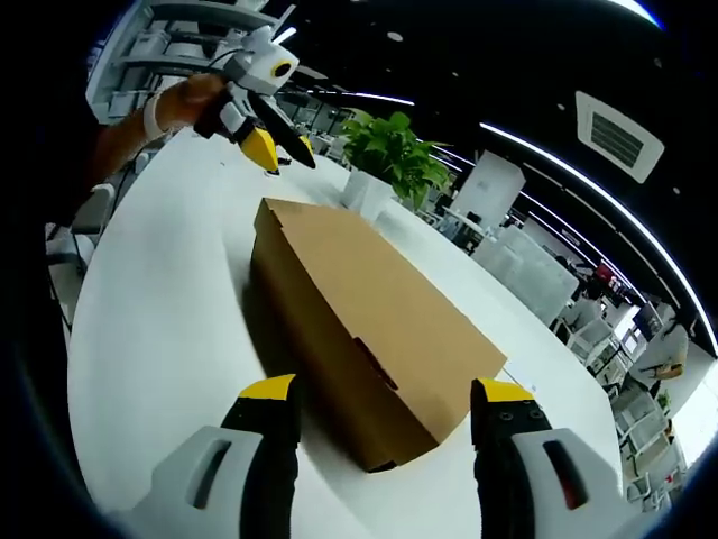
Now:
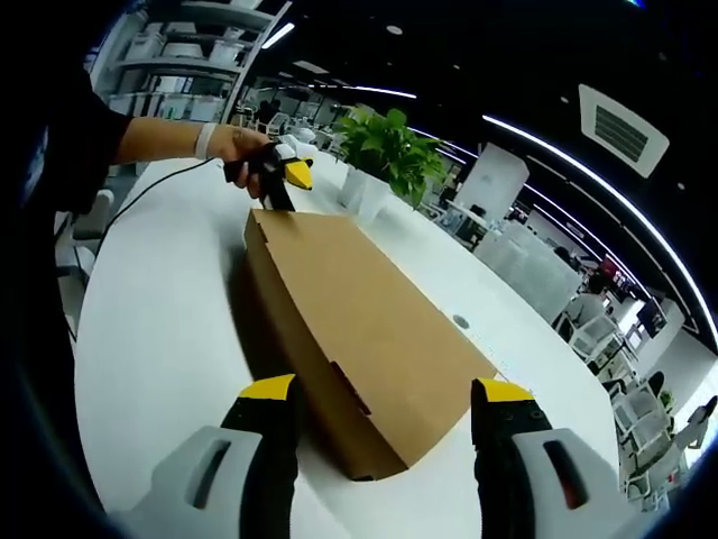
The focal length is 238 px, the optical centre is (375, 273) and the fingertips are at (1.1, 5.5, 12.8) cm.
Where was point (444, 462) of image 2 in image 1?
[459, 452]
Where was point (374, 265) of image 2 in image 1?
[385, 256]
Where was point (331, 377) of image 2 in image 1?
[354, 354]
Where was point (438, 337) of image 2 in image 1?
[452, 326]
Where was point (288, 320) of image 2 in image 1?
[307, 304]
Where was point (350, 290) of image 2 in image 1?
[367, 275]
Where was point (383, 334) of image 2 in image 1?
[401, 317]
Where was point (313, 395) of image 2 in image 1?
[330, 380]
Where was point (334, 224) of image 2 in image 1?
[344, 216]
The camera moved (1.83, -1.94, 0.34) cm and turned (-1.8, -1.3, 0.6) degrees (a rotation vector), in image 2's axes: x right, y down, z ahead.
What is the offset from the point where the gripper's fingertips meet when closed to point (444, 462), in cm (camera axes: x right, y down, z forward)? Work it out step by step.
Same point in image 1: (459, 452)
Lens distortion: too large to triangulate
Depth ~ 19.2 cm
Right of the camera ~ 7.6 cm
Down from the camera ~ 20.8 cm
Offset = (right, down, depth) - fingertips = (7.6, 20.8, 19.2) - (1.1, 5.5, 12.8) = (6.5, 15.3, 6.4) cm
Between the fingers? no
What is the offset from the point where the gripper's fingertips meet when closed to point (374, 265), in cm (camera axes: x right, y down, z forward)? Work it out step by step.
Same point in image 1: (385, 256)
Lens distortion: small
With the camera's turn undone = (385, 256) rotated by (1.8, 1.3, -0.6) degrees = (390, 248)
Parallax in y = 248 - 265 = -17 px
Pixels from centre = 248 - 273 = -25 px
Depth = (focal length * move down - pixels from centre * move ahead) / parallax = (238 * (-1.94) - (-25) * 0.34) / (-17) = (-461.72 - (-8.5)) / (-17) = -453.22 / (-17) = 26.7 cm
Right of the camera = (x - centre x) * depth / focal length = (374 - 375) * 26.7 / 238 = -0.1 cm
Down from the camera = (y - centre y) * depth / focal length = (265 - 273) * 26.7 / 238 = -0.9 cm
Offset = (right, down, depth) - fingertips = (-0.1, -0.9, 26.7) - (1.1, 5.5, 12.8) = (-1.2, -6.4, 13.9) cm
Between the fingers? no
